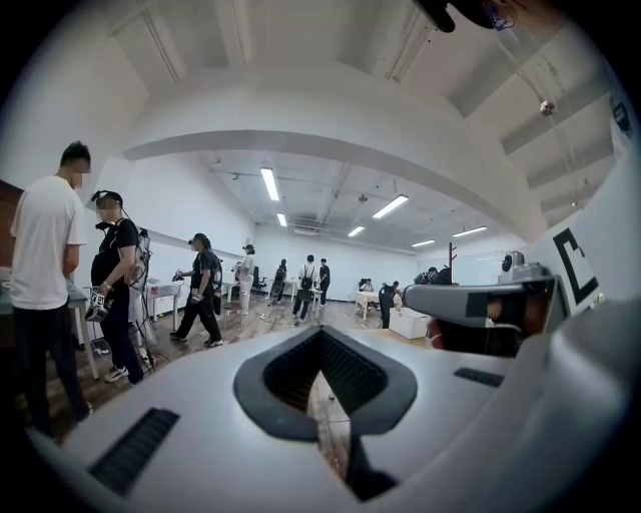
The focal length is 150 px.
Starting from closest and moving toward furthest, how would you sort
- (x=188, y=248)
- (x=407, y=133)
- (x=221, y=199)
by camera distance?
1. (x=407, y=133)
2. (x=188, y=248)
3. (x=221, y=199)

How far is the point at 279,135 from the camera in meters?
0.871

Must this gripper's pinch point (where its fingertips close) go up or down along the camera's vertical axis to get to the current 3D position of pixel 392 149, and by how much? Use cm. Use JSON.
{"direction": "up", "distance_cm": 82.3}

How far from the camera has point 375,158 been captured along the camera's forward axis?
100.8 cm

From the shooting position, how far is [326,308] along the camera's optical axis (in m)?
5.295

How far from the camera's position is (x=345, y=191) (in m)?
3.709

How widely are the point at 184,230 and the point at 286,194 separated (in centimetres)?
277.4

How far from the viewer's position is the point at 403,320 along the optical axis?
1.237 m

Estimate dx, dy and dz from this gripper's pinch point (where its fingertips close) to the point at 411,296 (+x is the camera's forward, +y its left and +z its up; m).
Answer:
(0.004, -0.070, 0.017)

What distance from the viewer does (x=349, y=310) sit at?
5380 mm

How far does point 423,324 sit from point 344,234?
5.002m

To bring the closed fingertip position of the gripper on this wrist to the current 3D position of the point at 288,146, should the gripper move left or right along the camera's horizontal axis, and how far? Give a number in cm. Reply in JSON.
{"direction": "left", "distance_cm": 23.6}

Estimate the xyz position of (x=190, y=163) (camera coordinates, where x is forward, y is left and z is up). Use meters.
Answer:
(1.866, 2.189, 1.525)

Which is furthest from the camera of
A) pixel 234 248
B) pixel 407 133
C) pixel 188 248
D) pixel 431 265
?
pixel 431 265

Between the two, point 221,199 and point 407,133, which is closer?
point 407,133

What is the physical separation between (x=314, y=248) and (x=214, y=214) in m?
3.724

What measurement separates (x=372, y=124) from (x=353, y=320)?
444.8 centimetres

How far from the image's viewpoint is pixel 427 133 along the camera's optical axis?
3.072 feet

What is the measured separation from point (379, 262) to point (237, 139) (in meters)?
6.136

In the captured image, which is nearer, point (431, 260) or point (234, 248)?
point (234, 248)

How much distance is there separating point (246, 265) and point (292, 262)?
2569mm

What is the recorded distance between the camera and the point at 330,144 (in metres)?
0.934

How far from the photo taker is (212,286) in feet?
5.771

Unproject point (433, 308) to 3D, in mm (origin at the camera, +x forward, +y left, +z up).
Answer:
(97, -89, -43)

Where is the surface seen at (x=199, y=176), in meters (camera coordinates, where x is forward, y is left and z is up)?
(2.204, 2.242, 1.434)

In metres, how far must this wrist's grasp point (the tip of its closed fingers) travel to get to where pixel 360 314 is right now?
5.449

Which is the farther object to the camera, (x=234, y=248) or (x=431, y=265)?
(x=431, y=265)
